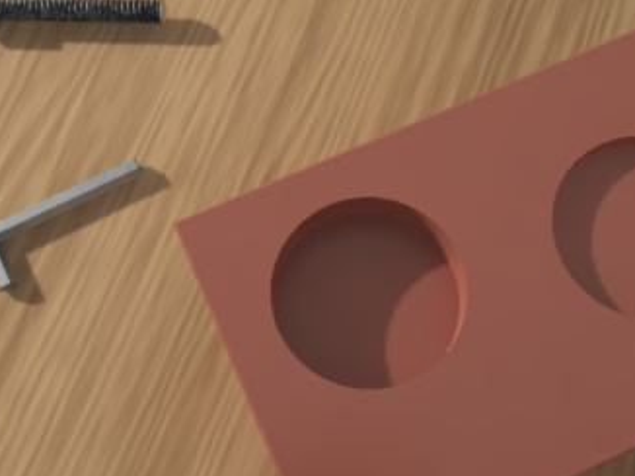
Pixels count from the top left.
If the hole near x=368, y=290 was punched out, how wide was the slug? ~2.9 centimeters
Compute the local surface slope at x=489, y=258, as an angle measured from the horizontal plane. ~0 degrees
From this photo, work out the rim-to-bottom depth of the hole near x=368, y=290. ~0.8 centimeters
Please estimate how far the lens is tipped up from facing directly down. ~16 degrees
